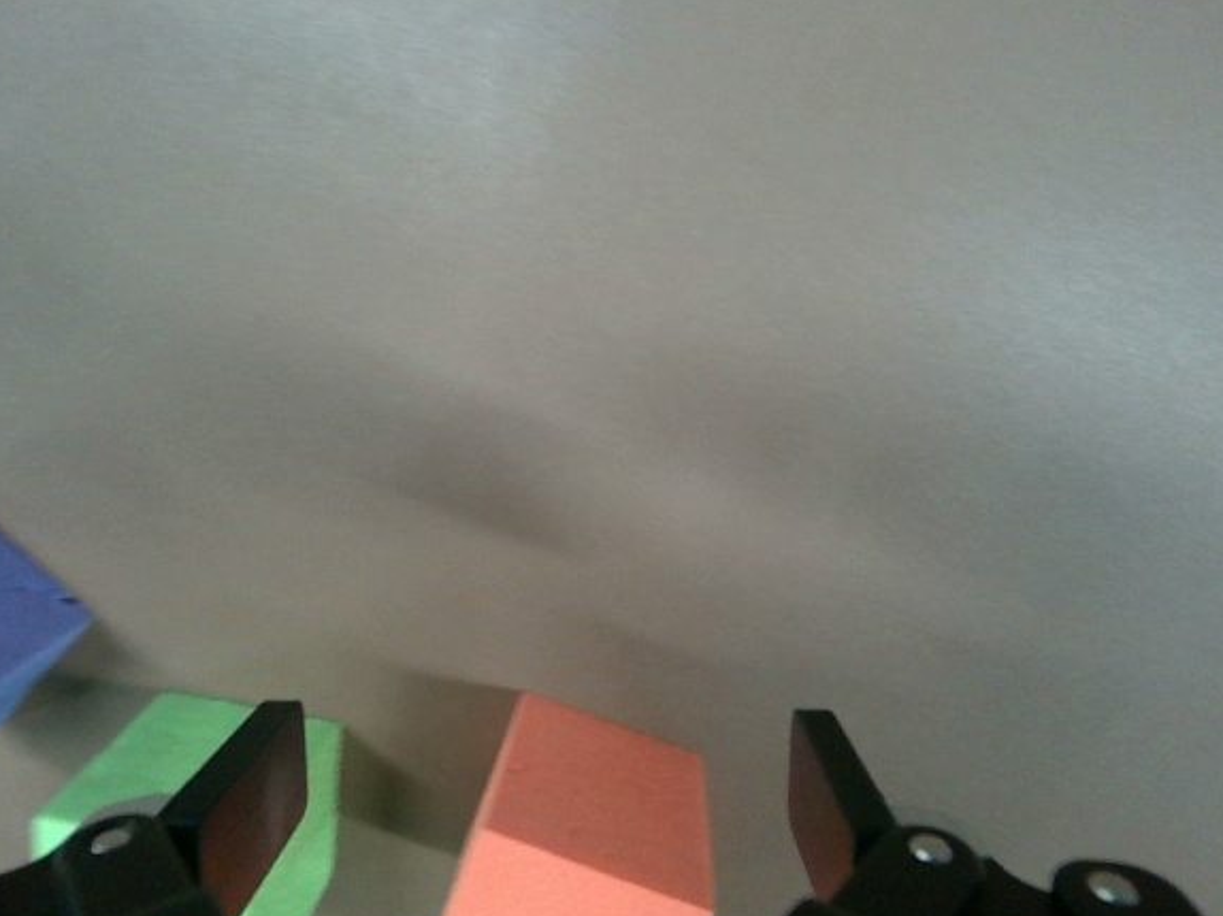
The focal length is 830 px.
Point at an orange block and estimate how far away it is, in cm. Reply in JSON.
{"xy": [582, 836], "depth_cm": 20.7}
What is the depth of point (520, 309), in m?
0.225
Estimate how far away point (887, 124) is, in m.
0.206
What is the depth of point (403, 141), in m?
0.215
